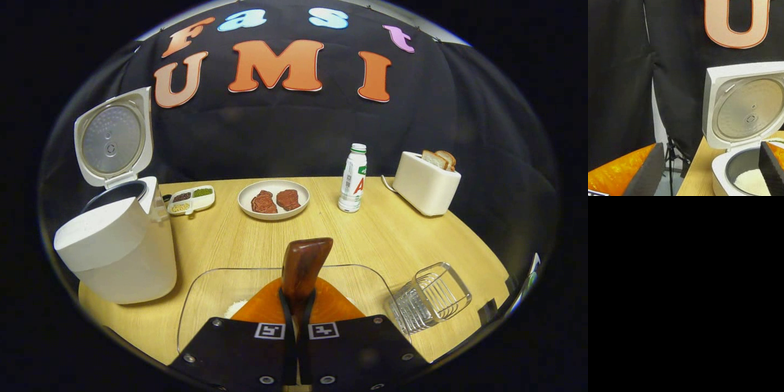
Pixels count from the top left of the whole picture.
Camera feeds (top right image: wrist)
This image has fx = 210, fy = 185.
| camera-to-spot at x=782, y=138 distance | 76 cm |
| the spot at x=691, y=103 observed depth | 108 cm |
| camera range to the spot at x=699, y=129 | 114 cm |
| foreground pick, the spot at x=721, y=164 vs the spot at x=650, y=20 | the spot at x=721, y=164 |
